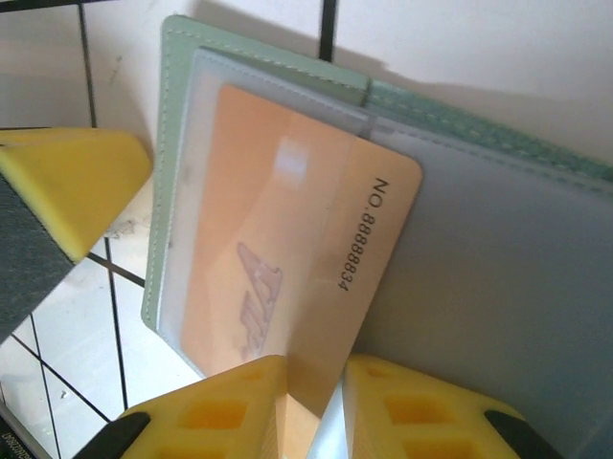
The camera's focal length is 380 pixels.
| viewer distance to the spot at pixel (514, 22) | 62 mm |
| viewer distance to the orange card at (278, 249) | 87 mm |
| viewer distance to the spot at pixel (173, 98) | 102 mm |
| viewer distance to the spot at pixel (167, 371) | 156 mm |
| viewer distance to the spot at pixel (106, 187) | 111 mm |
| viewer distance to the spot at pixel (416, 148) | 65 mm |
